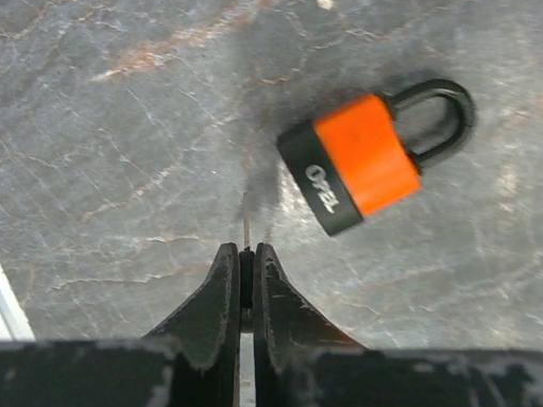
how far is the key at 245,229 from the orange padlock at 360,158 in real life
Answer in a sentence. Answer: Measured in 3D, the distance from the orange padlock at 360,158 to the key at 245,229 is 68 mm.
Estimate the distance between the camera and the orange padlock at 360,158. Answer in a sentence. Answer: Looking through the camera, the orange padlock at 360,158 is about 173 mm away.
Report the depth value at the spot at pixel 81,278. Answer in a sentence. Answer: Looking through the camera, the spot at pixel 81,278 is about 237 mm away.
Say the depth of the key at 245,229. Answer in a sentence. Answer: The key at 245,229 has a depth from the camera of 215 mm.
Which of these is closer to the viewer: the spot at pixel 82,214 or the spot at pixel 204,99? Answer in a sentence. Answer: Between the spot at pixel 82,214 and the spot at pixel 204,99, the one that comes first in depth is the spot at pixel 204,99.
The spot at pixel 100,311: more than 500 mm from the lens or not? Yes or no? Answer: no
